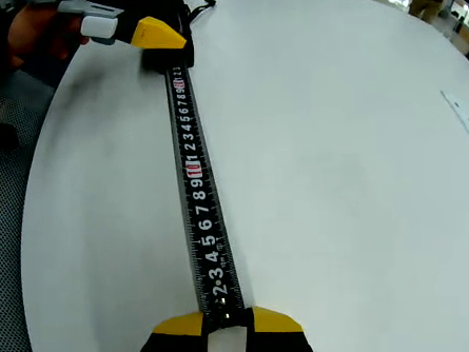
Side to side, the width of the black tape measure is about 2.1 cm.
